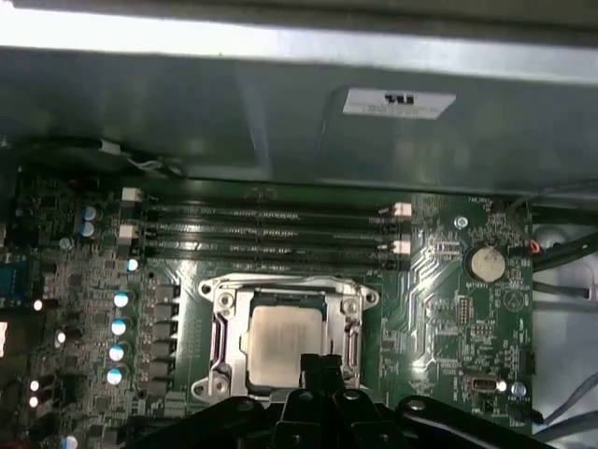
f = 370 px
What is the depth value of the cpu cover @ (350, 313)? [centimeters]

About 20.6 cm.

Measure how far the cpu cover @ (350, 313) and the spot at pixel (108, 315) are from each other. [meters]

About 0.136 m.

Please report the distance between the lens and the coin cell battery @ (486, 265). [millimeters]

About 210 mm.

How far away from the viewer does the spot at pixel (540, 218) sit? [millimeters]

About 234 mm.

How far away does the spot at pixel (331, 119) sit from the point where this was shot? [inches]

About 4.9 in.

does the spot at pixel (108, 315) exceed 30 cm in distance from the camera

No.

